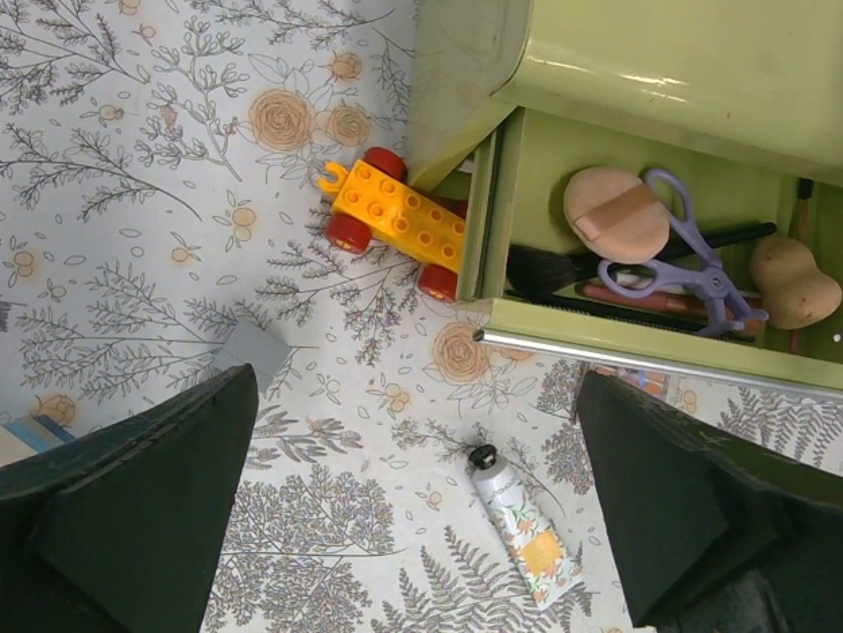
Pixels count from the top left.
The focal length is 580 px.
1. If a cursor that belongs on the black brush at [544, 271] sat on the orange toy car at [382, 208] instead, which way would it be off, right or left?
left
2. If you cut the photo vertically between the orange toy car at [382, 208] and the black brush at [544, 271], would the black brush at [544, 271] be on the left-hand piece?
no
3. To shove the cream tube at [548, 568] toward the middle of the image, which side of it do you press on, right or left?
right
